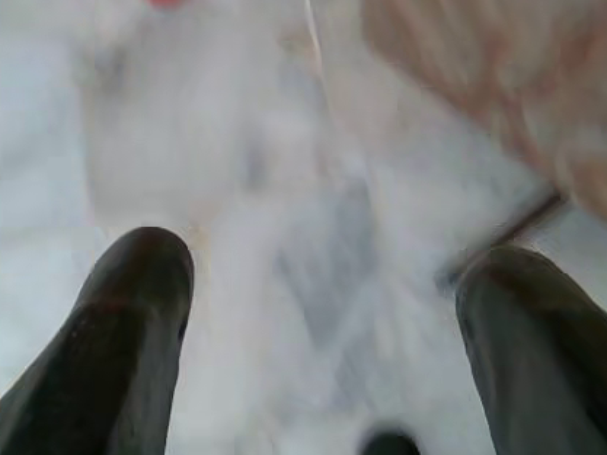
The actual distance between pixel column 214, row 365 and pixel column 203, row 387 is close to 2.7 centimeters.
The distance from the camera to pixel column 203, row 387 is 65.3 centimeters.
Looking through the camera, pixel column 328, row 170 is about 71.1 centimeters away.
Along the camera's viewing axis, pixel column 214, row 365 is 65.9 centimeters out.
